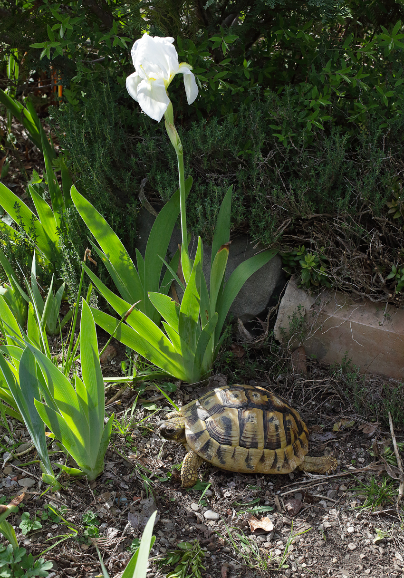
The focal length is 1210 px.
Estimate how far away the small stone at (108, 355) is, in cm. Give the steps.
Opposite edges: (100, 362), (115, 347)
Real size ~ 2.9 cm
Apparent size = sqrt((115 - 100)**2 + (362 - 347)**2) = 21 px
Distance from the camera = focal length * real size / apparent size = 1210 * 2.9 / 21 = 167.1 cm
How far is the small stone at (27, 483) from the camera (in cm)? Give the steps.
Opposite edges: (17, 481), (35, 483)
Real size ~ 2.2 cm
Apparent size = sqrt((35 - 17)**2 + (483 - 481)**2) = 18 px
Distance from the camera = focal length * real size / apparent size = 1210 * 2.2 / 18 = 147.9 cm
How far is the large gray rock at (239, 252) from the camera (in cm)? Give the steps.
Opposite edges: (138, 215), (271, 299)
Real size ~ 22.4 cm
Apparent size = sqrt((271 - 138)**2 + (299 - 215)**2) = 157 px
Distance from the camera = focal length * real size / apparent size = 1210 * 22.4 / 157 = 172.6 cm
